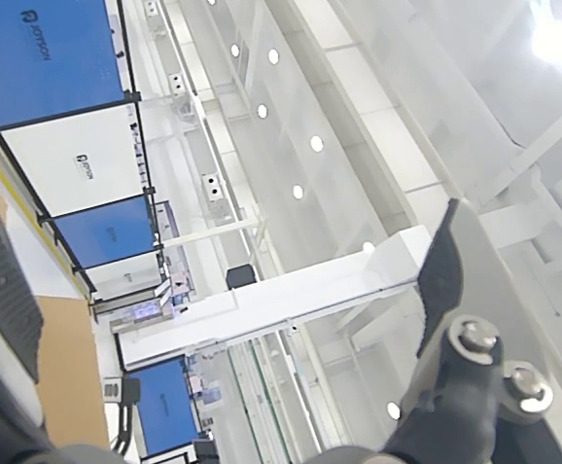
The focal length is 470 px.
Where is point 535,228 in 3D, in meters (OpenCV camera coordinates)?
(3.034, -0.059, 6.000)

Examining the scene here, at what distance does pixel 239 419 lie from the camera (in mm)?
8297

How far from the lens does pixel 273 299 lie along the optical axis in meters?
6.67

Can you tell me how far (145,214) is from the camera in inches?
187.52

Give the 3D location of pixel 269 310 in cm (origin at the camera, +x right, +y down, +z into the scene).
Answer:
(-15.6, 108.1, 662.3)

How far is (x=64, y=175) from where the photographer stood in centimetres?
372.3

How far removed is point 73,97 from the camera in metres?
3.03

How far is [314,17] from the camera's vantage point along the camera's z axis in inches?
300.23

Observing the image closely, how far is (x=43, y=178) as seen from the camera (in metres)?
3.67

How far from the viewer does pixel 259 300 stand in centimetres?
668.3

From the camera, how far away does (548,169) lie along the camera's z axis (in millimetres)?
5643
